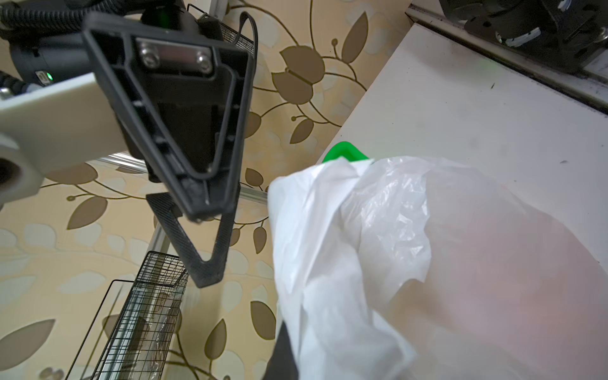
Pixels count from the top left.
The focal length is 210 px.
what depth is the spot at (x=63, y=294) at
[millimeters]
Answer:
458 millimeters
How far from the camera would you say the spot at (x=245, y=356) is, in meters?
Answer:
0.545 meters
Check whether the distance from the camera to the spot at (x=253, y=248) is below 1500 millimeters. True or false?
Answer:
true
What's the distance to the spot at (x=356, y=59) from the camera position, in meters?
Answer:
0.598 meters
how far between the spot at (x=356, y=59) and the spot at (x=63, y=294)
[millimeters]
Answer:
881 millimeters
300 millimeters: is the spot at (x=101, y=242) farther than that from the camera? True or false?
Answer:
true
